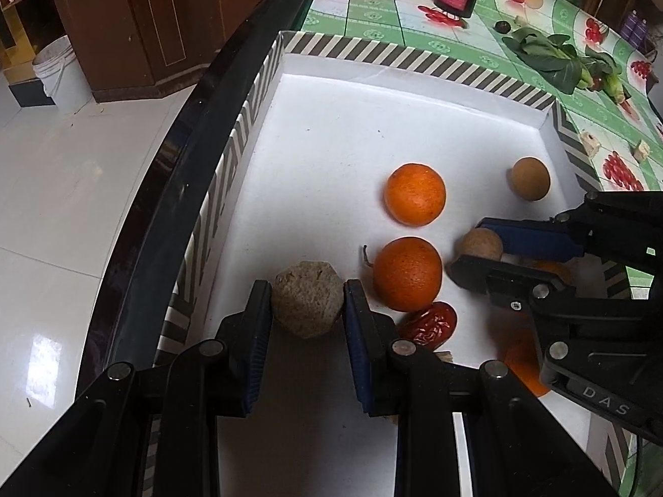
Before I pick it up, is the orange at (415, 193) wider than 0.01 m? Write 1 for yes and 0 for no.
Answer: 1
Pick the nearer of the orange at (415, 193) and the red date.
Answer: the red date
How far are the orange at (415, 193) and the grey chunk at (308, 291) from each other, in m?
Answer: 0.067 m
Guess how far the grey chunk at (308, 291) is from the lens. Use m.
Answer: 0.111 m
